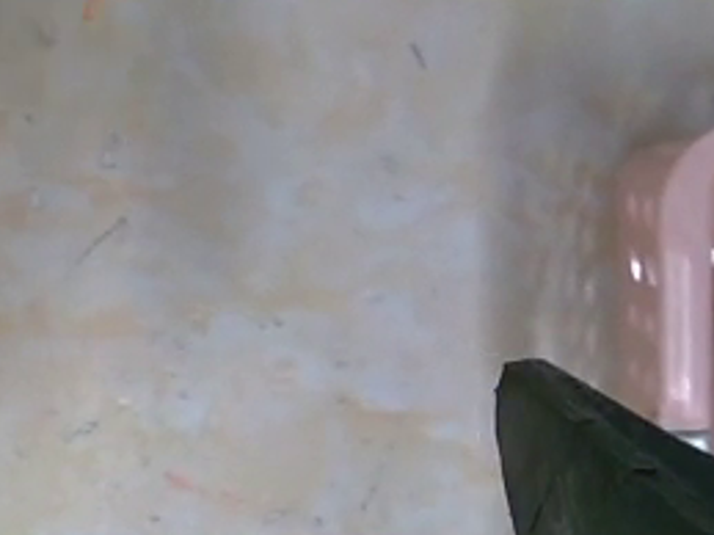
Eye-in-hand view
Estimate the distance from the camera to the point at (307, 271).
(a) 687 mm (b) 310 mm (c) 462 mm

(b)

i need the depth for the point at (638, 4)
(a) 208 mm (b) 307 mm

(b)

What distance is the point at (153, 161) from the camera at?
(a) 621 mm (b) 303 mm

(b)

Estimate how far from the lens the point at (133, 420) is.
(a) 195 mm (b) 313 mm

(b)

